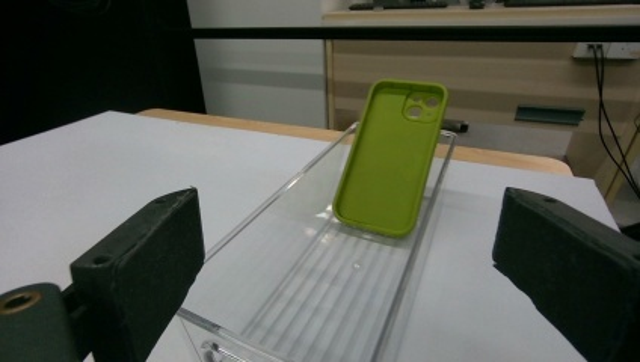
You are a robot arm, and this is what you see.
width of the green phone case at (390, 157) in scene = 76 mm
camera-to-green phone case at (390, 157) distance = 311 mm
